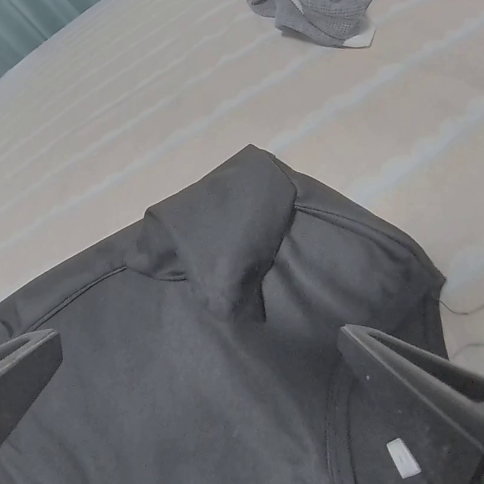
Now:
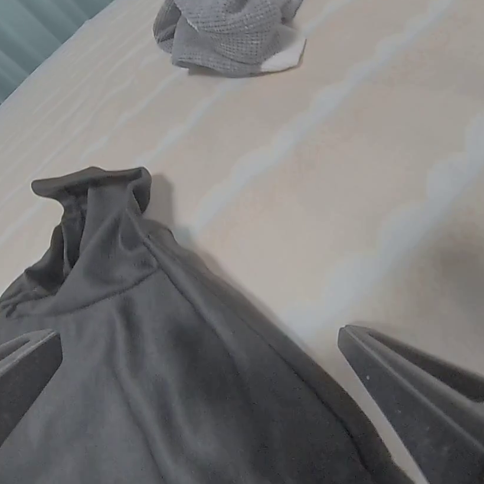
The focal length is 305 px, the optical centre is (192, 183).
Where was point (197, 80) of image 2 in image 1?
[291, 41]
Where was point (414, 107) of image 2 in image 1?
[439, 88]
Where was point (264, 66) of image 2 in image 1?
[346, 43]
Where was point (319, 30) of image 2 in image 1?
[385, 25]
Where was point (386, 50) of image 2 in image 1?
[428, 49]
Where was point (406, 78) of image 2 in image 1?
[438, 70]
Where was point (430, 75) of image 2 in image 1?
[452, 71]
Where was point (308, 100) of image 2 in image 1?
[375, 71]
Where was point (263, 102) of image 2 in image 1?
[344, 67]
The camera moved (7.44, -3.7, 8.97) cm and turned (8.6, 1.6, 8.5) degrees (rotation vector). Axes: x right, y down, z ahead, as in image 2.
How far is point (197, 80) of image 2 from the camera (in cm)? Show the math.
Same point in image 1: (291, 41)
Lens distortion: too large to triangulate
Depth ≈ 24.3 cm
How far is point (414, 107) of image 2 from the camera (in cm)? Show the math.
Same point in image 1: (439, 88)
Lens distortion: too large to triangulate
Depth ≈ 12.3 cm
